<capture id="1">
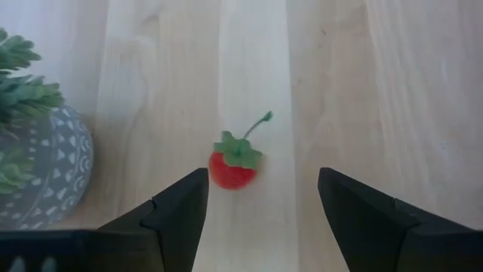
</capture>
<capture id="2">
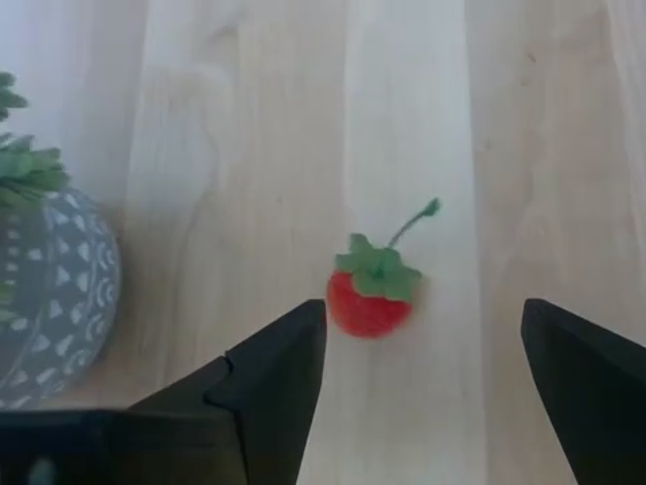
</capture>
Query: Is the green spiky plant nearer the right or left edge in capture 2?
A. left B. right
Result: A
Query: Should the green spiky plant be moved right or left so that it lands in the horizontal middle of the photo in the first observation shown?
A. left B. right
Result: B
